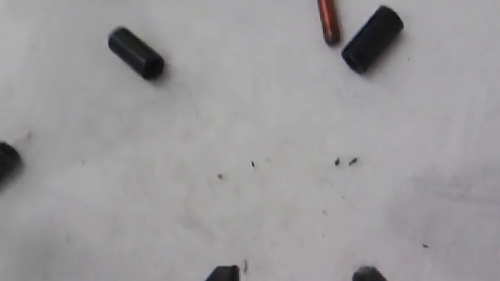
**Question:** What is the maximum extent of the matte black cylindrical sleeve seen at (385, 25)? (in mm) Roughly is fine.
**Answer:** Roughly 37 mm.

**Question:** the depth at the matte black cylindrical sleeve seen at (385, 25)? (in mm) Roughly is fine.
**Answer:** Depth: 244 mm.

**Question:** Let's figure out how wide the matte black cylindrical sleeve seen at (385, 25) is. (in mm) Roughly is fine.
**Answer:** Probably around 17 mm.

